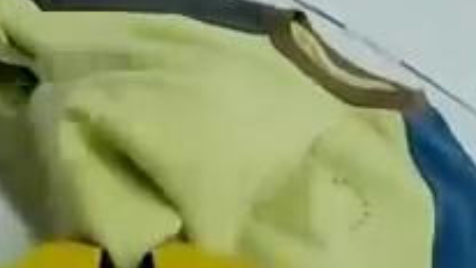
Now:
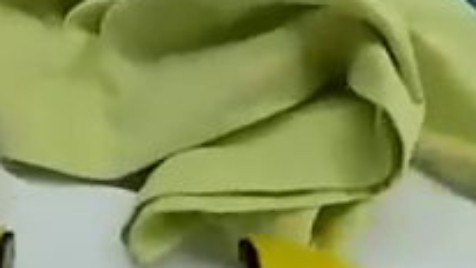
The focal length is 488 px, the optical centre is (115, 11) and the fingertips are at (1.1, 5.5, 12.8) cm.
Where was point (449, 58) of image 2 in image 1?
[387, 226]
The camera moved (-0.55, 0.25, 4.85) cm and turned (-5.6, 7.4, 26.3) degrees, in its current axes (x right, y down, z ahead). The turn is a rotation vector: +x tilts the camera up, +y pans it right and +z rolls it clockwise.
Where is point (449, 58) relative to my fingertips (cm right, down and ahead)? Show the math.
Match in image 1: (387, 226)
Lens distortion: too large to triangulate
Depth by eye ≈ 17.1 cm
Right of the camera ≈ 14.2 cm
Down from the camera ≈ 2.0 cm
From the fingertips = (right, down, depth) - fingertips = (14.2, 2.0, 17.1) - (1.1, 5.5, 12.8) = (13.1, -3.5, 4.3) cm
Between the fingers? no
